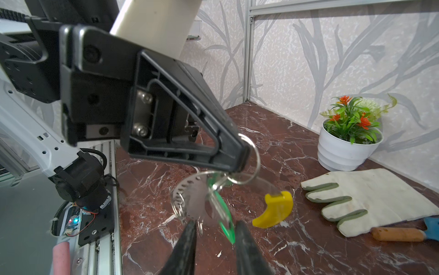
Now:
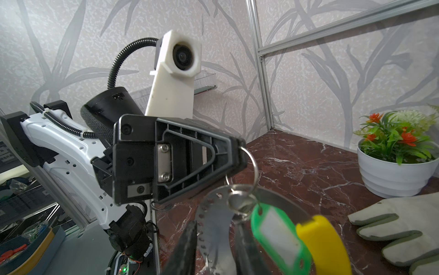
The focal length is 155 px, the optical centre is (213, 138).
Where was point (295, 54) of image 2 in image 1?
[287, 24]
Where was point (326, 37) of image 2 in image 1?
[321, 10]
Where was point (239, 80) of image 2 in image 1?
[225, 39]
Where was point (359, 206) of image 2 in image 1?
[311, 176]
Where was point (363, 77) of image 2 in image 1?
[341, 62]
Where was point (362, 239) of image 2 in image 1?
[308, 201]
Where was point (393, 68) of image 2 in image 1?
[367, 58]
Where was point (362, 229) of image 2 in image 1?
[310, 193]
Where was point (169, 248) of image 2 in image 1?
[131, 202]
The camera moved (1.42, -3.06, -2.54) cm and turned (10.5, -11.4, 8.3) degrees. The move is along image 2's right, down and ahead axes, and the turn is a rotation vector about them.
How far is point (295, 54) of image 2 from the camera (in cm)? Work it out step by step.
Same point in image 1: (287, 24)
Lens distortion: small, but non-square pixels can throw off triangulation
Estimated depth ≈ 63.9 cm
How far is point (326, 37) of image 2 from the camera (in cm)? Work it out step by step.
Same point in image 1: (321, 10)
Lens distortion: small, but non-square pixels can throw off triangulation
Estimated depth ≈ 52.1 cm
